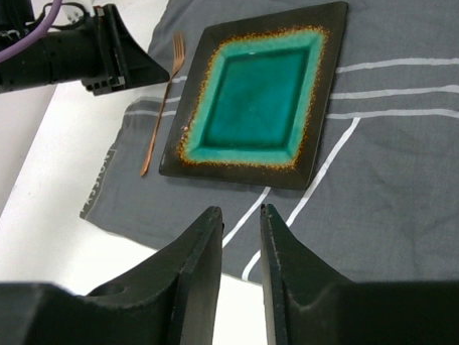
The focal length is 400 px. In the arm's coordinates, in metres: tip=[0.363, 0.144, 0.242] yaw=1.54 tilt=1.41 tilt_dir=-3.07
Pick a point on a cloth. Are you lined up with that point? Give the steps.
Cloth: at (428, 189)
Spot straight below the gripper: (398, 297)
Gap right in the picture ≈ 0.040 m
Gap up in the picture ≈ 0.074 m
Picture right, in the arm's axes = (cos(yaw), sin(yaw)) = (cos(1.54), sin(1.54)) = (0.031, 1.000)
Picture up, in the arm's axes = (-sin(yaw), cos(yaw)) = (-1.000, 0.031)
Move = gap right × picture right + gap up × picture up = 0.040 × (0.031, 1.000) + 0.074 × (-1.000, 0.031) = (-0.073, 0.042) m
New position = tip + move = (0.363, 0.144) + (-0.073, 0.042) = (0.290, 0.186) m
Length of the move = √((-0.073)² + 0.042²) = 0.084 m
Lined up (within 0.02 m)? 0.084 ≥ 0.02, so no
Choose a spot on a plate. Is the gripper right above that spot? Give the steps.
Plate: at (247, 126)
Spot straight below the gripper: (398, 297)
Gap right in the picture ≈ -0.128 m
Gap up in the picture ≈ 0.195 m
Picture right, in the arm's axes = (cos(yaw), sin(yaw)) = (cos(1.54), sin(1.54)) = (0.031, 1.000)
Picture up, in the arm's axes = (-sin(yaw), cos(yaw)) = (-1.000, 0.031)
Move = gap right × picture right + gap up × picture up = -0.128 × (0.031, 1.000) + 0.195 × (-1.000, 0.031) = (-0.199, -0.122) m
New position = tip + move = (0.363, 0.144) + (-0.199, -0.122) = (0.164, 0.022) m
Length of the move = √((-0.199)² + (-0.122)²) = 0.233 m
Lined up (within 0.02 m)? 0.233 ≥ 0.02, so no
